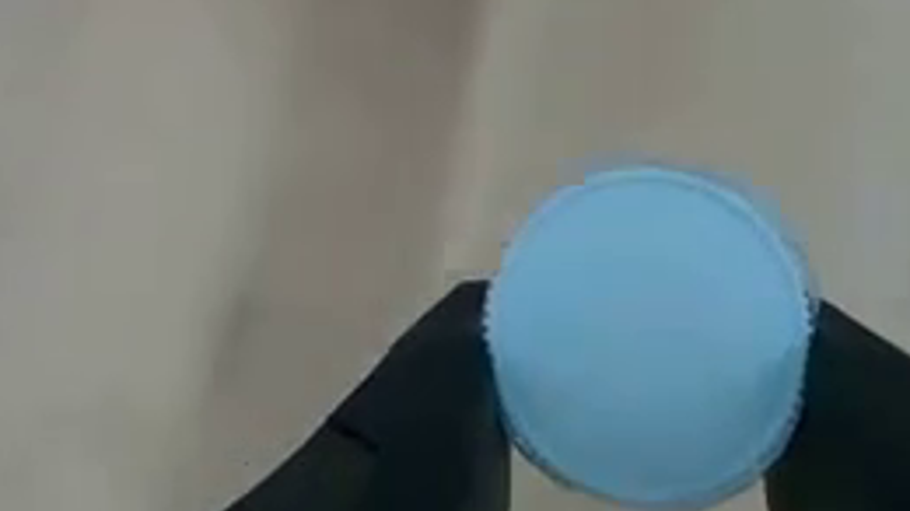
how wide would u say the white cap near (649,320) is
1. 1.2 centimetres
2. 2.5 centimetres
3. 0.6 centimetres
2
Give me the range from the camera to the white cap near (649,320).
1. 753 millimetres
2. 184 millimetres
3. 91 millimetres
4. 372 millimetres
3
